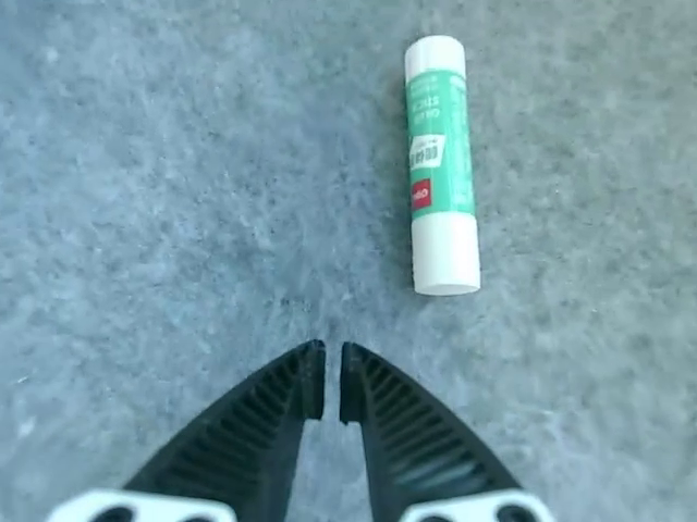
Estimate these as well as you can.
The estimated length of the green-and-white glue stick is 8.6 cm.
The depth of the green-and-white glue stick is 15.0 cm.
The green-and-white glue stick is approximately 1.9 cm in width.
